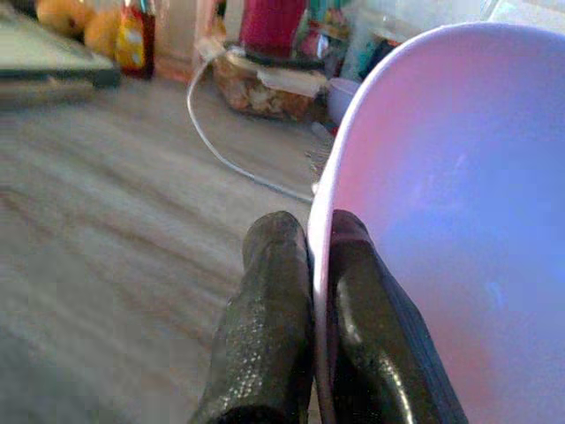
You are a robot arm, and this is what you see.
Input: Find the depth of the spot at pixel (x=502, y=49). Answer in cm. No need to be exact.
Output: 11
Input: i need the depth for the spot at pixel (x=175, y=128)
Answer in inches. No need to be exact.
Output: 15
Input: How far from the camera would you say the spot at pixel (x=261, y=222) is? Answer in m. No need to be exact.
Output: 0.08
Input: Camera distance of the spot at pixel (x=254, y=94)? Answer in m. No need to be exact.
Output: 0.45
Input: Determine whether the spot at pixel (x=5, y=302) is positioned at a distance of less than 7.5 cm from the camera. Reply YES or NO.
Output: NO
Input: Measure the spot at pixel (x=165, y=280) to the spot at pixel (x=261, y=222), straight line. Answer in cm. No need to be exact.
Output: 14
